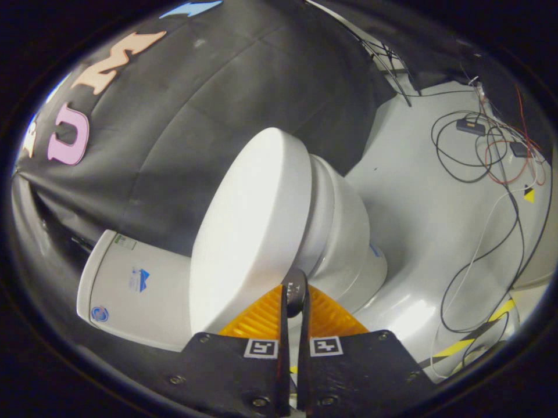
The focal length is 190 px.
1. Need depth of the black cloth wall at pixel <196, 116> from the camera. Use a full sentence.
The range from the camera to the black cloth wall at pixel <196, 116> is 20.0 in.
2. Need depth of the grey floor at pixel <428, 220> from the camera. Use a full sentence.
The range from the camera to the grey floor at pixel <428, 220> is 16.3 in.
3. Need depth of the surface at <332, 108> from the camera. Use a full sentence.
The range from the camera to the surface at <332, 108> is 23.6 in.
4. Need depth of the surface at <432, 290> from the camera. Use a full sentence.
The range from the camera to the surface at <432, 290> is 12.1 in.
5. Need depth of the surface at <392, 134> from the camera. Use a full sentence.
The range from the camera to the surface at <392, 134> is 26.3 in.
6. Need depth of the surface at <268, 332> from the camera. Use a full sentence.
The range from the camera to the surface at <268, 332> is 3.1 in.
